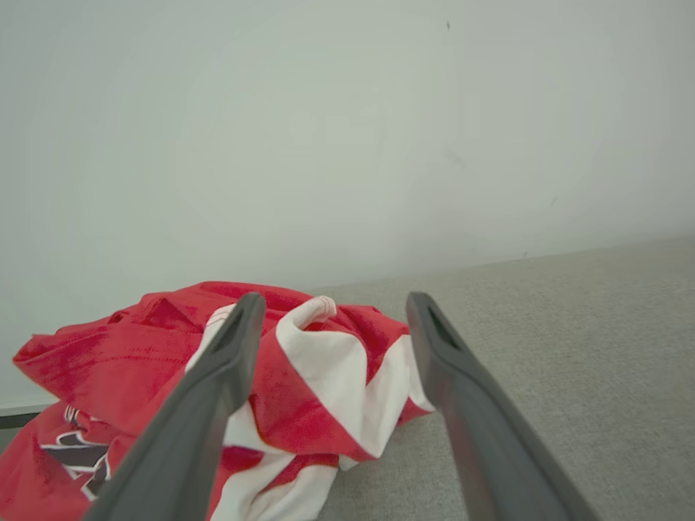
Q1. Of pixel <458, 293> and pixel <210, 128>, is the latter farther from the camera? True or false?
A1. True

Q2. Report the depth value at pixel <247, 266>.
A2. 530 mm

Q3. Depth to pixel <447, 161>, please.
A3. 475 mm

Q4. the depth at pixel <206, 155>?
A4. 443 mm

